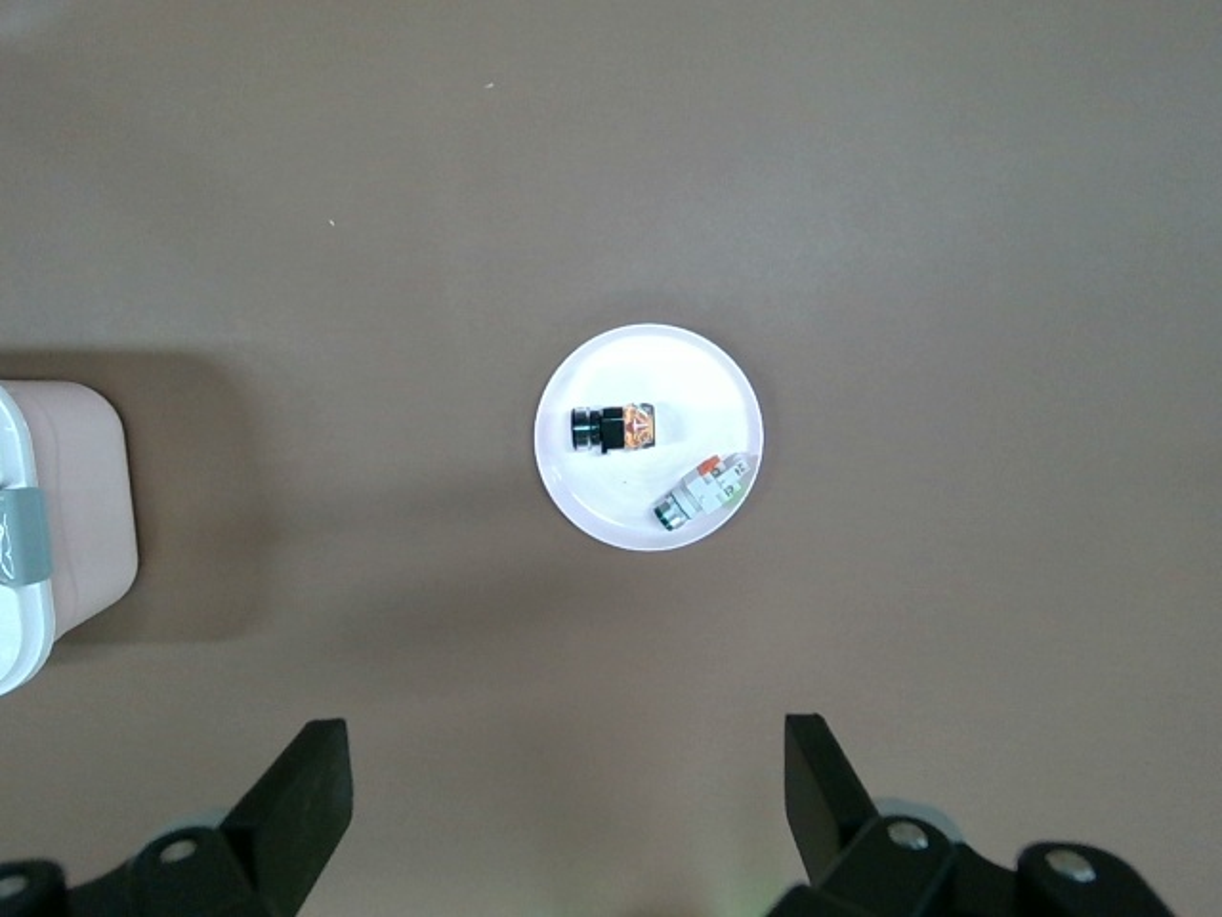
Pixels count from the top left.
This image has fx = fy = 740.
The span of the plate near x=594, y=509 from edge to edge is 18.7 cm.
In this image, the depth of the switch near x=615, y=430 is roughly 59.9 cm.
